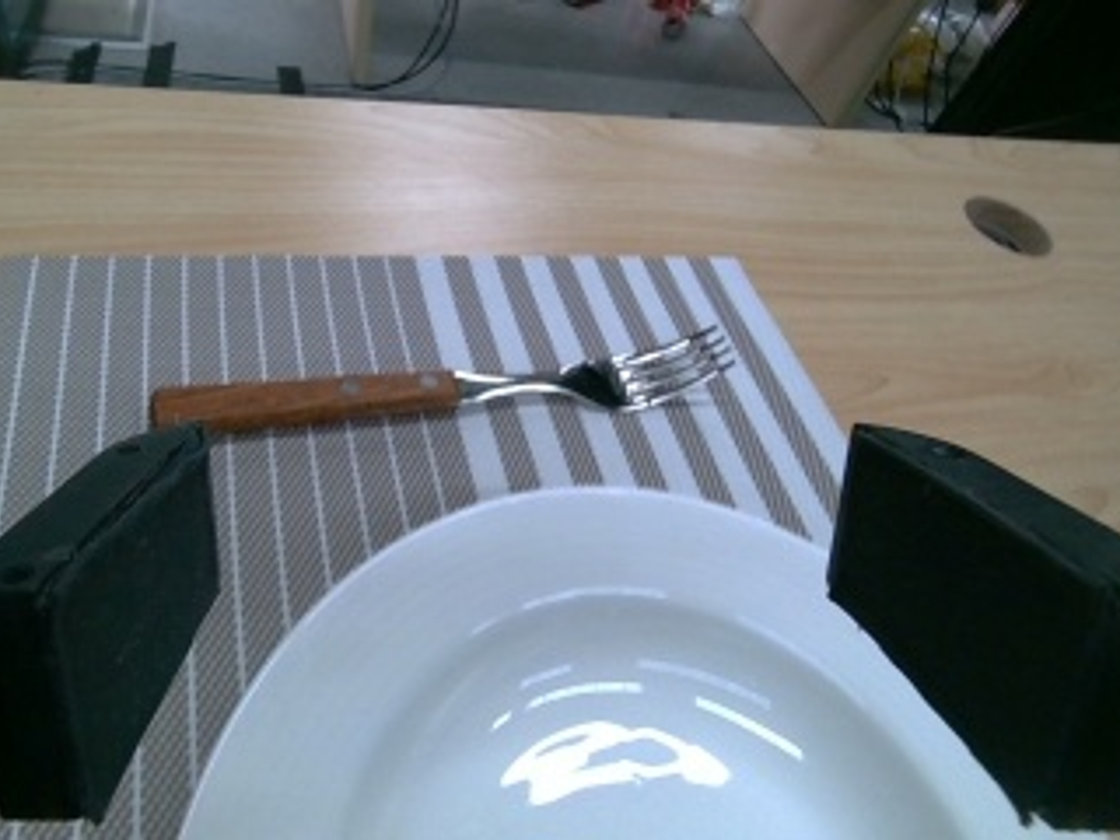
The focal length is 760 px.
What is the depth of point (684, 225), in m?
0.358
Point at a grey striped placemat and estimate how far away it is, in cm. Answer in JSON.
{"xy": [110, 327], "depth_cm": 26.0}
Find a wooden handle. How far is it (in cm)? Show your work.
Pixel: (239, 407)
Endpoints: (151, 411), (455, 392)
Span in the image = √((455 - 151)² + (411 - 392)²) = 305 px
True span ≈ 9.6 cm
Distance from the camera = focal length · true span / span in the image = 760 · 9.6 / 305 = 23.9 cm
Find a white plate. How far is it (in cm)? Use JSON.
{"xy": [586, 670], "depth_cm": 20.2}
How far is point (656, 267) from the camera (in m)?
0.334
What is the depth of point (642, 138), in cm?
39.9
